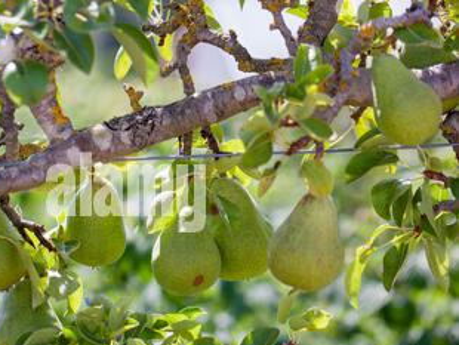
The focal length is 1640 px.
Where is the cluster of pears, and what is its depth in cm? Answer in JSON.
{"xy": [250, 245], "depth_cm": 153.5}
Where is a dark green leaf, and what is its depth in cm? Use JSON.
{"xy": [367, 163], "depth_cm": 155.3}
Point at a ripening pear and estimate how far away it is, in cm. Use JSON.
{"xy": [240, 233], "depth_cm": 154.1}
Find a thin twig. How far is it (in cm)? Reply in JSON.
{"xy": [25, 225], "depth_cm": 159.9}
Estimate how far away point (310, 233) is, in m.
1.38
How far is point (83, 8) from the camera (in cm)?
131.3
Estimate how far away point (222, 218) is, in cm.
153.7
